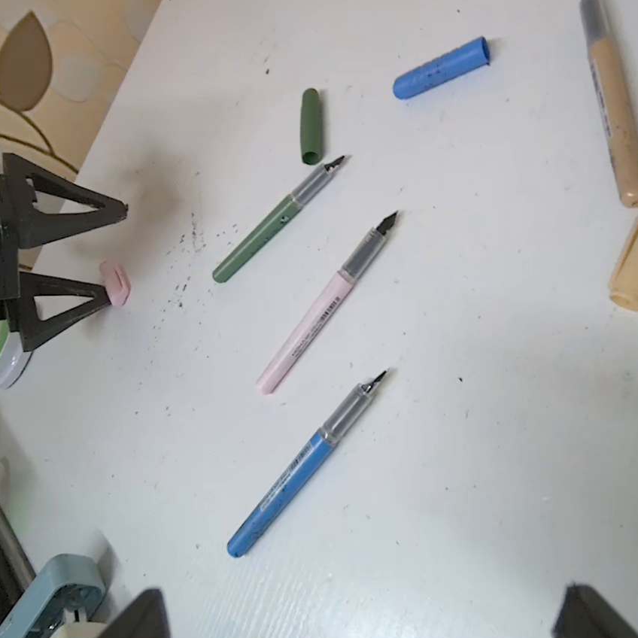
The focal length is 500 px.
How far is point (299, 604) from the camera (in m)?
0.238
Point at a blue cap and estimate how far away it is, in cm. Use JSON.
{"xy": [470, 54], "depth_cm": 27.6}
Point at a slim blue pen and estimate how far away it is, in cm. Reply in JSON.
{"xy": [325, 440], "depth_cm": 25.0}
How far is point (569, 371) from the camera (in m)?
0.200
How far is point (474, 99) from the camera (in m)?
0.278
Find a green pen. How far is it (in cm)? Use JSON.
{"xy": [320, 177], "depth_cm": 32.5}
